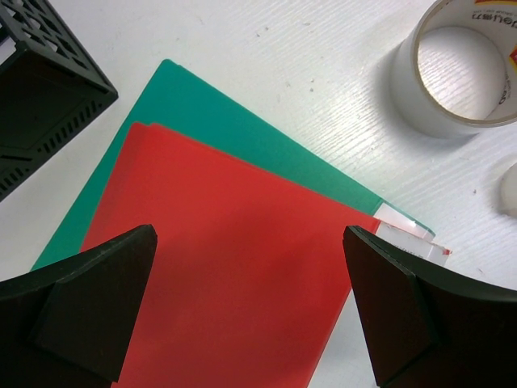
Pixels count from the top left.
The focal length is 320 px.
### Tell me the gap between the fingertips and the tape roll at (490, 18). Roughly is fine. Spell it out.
eight inches

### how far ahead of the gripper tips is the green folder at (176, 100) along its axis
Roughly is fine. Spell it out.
five inches

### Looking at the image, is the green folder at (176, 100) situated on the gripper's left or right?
left

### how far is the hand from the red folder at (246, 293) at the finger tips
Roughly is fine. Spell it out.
four inches

